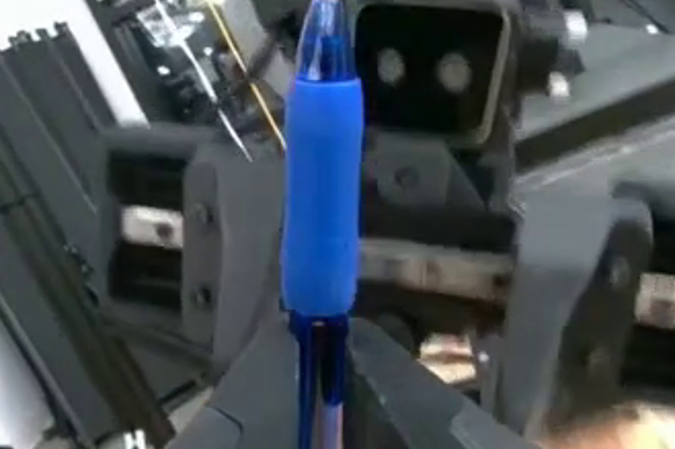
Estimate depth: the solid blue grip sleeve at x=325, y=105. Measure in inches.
3.4 inches
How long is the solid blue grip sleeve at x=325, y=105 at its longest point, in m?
0.032 metres
